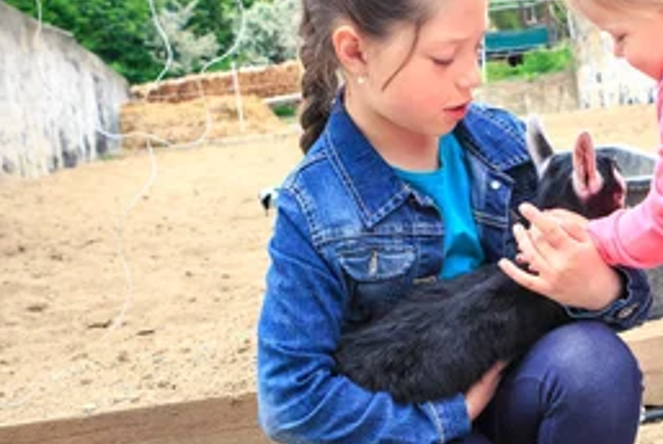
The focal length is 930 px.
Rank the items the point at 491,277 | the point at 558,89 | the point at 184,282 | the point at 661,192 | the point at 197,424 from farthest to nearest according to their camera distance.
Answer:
the point at 558,89 > the point at 184,282 > the point at 197,424 > the point at 491,277 > the point at 661,192

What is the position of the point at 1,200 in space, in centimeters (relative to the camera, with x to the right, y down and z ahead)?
(-225, -14, 708)

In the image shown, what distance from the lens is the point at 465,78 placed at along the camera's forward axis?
4.77 feet

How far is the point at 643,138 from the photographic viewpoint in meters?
7.02

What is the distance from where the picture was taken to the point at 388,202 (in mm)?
1535

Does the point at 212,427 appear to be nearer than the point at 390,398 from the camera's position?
No

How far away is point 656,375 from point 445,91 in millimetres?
1259

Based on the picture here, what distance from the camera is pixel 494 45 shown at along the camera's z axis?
23.7 meters

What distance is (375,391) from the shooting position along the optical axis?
4.78 feet

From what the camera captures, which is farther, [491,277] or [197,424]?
[197,424]

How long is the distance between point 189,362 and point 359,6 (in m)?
1.56

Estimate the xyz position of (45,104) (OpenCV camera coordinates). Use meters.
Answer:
(-2.99, -1.24, 10.80)

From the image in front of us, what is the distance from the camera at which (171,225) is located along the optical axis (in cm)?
571

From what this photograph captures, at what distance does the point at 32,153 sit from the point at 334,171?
895 centimetres

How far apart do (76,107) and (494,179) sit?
1134 centimetres

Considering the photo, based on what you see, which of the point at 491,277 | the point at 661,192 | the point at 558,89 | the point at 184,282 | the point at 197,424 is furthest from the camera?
the point at 558,89

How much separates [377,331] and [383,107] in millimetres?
358

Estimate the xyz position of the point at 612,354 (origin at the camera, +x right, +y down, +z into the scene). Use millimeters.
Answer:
(450, 213, 1444)

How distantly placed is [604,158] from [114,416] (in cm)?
138

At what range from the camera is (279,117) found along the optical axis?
14625mm

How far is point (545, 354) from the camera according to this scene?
147 centimetres

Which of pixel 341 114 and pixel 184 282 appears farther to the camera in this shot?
pixel 184 282

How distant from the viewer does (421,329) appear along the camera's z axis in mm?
1471
